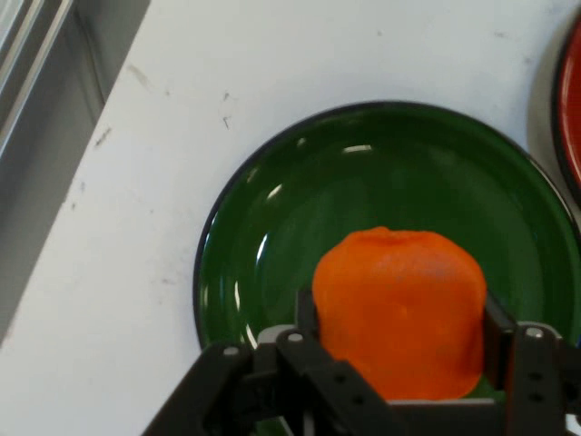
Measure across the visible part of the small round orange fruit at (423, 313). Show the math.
True size ≈ 4.9 cm
Edges: (317, 313), (483, 313)
Apparent size = 483 − 317 = 166 px
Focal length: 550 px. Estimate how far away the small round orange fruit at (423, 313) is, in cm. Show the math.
Distance = focal length × true size / apparent size = 550 × 4.9 / 166 = 16.2 cm
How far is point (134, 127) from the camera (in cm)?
40.5
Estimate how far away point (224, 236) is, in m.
0.35
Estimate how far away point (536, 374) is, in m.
0.12
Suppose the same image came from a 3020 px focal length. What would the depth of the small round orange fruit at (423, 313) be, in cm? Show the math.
Distance = focal length × true size / apparent size = 3020 × 4.9 / 166 = 89.1 cm
